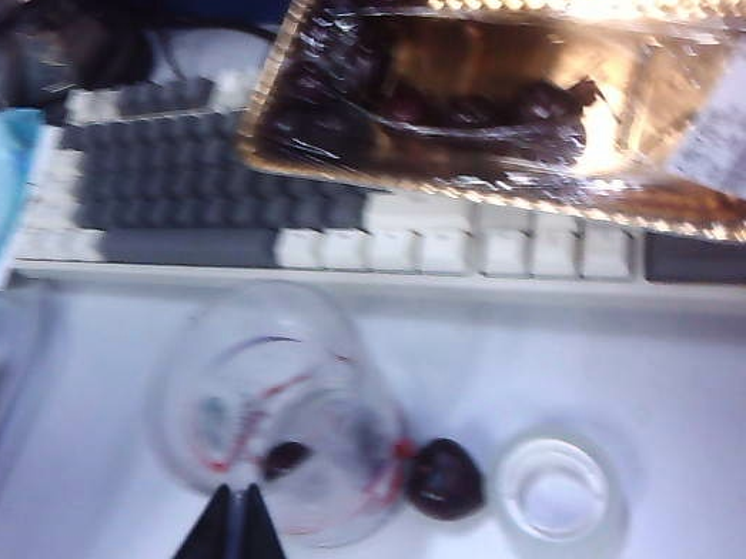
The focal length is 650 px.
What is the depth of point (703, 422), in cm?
24.4
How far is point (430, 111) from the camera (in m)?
0.290
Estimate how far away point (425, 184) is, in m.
0.278
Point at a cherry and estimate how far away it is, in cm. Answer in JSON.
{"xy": [445, 477], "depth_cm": 24.8}
